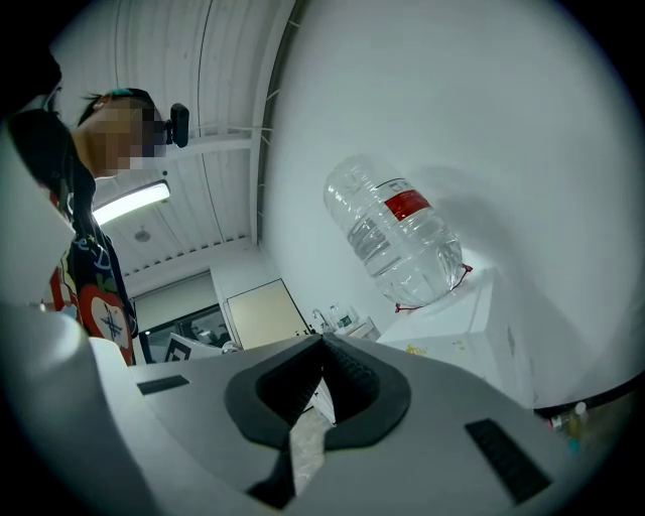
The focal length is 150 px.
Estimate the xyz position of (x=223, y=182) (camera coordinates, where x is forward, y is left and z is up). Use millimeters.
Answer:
(1660, 1303, 976)

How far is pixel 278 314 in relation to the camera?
6.878 ft

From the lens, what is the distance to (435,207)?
0.43 meters

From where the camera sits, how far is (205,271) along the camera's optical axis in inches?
100.20

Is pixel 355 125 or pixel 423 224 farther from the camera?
pixel 355 125

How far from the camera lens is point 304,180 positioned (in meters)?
1.06

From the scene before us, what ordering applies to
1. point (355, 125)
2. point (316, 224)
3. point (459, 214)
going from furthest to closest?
1. point (316, 224)
2. point (355, 125)
3. point (459, 214)

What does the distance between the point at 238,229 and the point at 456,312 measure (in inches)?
120.13

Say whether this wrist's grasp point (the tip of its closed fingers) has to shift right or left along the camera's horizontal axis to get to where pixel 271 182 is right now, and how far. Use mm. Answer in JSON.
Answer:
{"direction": "left", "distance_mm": 598}

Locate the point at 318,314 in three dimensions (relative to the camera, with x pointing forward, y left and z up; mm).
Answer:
(1306, 37, -512)

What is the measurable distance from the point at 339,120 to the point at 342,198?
591 mm

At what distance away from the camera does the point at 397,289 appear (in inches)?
13.11

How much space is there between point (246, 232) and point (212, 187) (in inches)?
47.67

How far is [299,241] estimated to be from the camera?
1425 millimetres

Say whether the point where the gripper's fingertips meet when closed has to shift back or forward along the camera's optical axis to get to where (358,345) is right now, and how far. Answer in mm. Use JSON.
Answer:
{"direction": "back", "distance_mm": 21}

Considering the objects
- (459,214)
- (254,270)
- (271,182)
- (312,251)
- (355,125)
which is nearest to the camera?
(459,214)

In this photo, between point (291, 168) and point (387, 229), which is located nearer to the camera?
point (387, 229)

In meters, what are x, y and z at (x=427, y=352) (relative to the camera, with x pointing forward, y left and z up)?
(0.235, -0.205, -0.186)

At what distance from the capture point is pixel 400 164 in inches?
19.09

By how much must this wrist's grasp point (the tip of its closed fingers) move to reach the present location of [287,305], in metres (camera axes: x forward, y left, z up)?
(2.100, 0.527, -0.677)

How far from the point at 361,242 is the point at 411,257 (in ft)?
0.41

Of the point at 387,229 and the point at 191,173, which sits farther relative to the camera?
the point at 191,173

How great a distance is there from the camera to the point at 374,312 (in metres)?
0.85

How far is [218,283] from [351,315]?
7.837ft

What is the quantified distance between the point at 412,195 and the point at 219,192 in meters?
2.30

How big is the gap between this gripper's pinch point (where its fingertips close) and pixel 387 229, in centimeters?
27.7

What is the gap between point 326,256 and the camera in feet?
3.67
